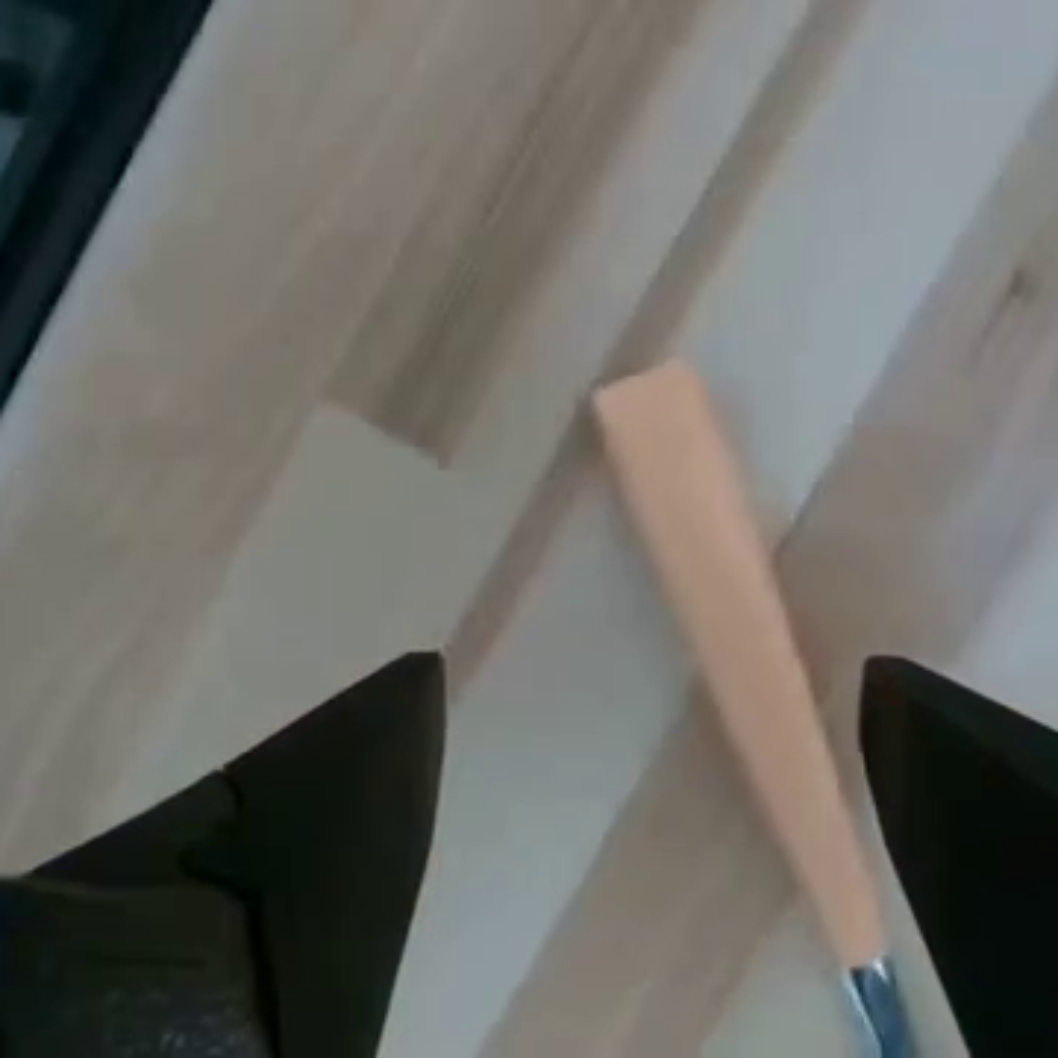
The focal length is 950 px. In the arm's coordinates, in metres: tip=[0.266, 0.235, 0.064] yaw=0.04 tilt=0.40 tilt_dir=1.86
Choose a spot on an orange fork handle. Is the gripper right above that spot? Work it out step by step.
Orange fork handle: pixel (727, 648)
Going straight down, the gripper lands at: (661, 645)
Gap right in the image ~ 0.012 m
Gap up in the image ~ 0.001 m
Image right, in the arm's axes = (cos(yaw), sin(yaw)) = (cos(0.04), sin(0.04)) = (0.999, 0.040)
Image up, in the arm's axes = (-sin(yaw), cos(yaw)) = (-0.040, 0.999)
Move = gap right * image right + gap up * image up = 0.012 * (0.999, 0.040) + 0.001 * (-0.040, 0.999) = (0.012, 0.001) m
New position = tip + move = (0.266, 0.235) + (0.012, 0.001) = (0.278, 0.236) m
Length of the move = sqrt(0.012**2 + 0.001**2) = 0.012 m
Lined up (within 0.02 m)? 0.012 < 0.02, so yes
